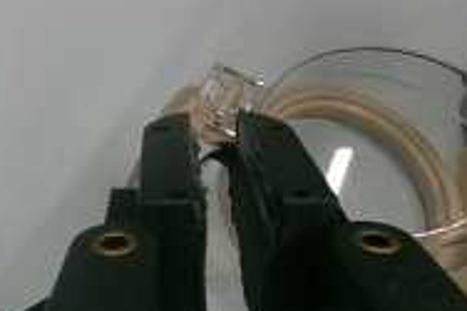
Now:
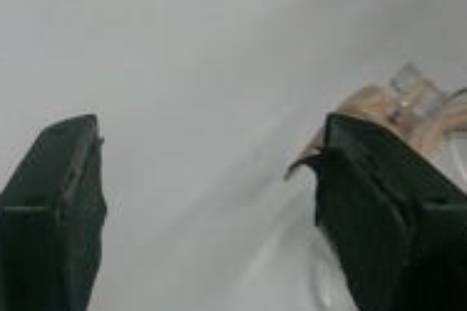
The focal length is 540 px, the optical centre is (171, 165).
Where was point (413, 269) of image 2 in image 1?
on the gripper
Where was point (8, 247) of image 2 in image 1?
on the gripper
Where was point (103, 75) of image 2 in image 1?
out of view
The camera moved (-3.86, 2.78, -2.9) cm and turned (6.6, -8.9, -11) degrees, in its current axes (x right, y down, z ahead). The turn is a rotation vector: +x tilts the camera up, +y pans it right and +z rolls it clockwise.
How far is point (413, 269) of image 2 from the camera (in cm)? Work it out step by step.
Same point in image 1: it moves with the camera, so can't triangulate
Depth ≈ 7.7 cm
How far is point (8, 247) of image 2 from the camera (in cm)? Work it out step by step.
Same point in image 1: it moves with the camera, so can't triangulate
Depth ≈ 7.7 cm
